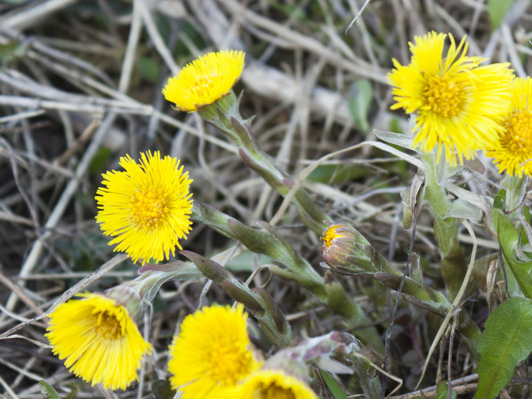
1. Estimate the physical length of the unopened flower bud from the picture.
close to 16mm
2. How wide must the gripper open to fit around the unopened flower bud?
11mm, roughly.
